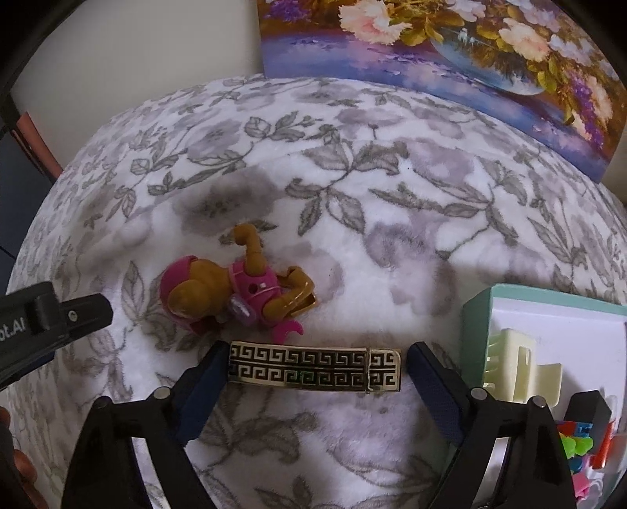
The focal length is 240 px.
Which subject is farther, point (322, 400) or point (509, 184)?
point (509, 184)

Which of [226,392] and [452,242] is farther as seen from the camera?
[452,242]

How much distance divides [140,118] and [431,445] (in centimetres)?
56.0

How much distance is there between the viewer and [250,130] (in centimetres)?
19.8

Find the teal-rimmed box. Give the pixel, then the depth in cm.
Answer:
[475, 313], 10.0 cm

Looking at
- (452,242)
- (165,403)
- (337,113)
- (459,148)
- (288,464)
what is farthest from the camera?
(337,113)

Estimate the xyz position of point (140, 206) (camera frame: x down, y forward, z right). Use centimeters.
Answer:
(-6.4, 17.1, -16.3)

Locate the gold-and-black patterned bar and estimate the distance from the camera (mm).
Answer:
[313, 370], 100 mm

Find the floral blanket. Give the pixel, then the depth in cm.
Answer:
(352,204), 15.0 cm

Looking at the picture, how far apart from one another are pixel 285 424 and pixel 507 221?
0.670ft

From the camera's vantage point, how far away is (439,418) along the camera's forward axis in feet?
0.234

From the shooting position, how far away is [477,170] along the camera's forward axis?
0.153 meters

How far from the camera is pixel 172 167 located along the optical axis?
18.8 centimetres

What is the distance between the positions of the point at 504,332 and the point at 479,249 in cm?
6.7

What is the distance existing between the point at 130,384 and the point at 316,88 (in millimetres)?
346

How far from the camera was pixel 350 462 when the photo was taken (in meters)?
0.093

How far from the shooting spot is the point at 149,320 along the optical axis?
0.128m

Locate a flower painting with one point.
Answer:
(450,51)

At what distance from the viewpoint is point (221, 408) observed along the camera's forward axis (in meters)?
0.107

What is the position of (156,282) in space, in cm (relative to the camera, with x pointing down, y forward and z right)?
(0.4, 13.9, -11.1)

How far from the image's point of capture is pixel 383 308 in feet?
0.406
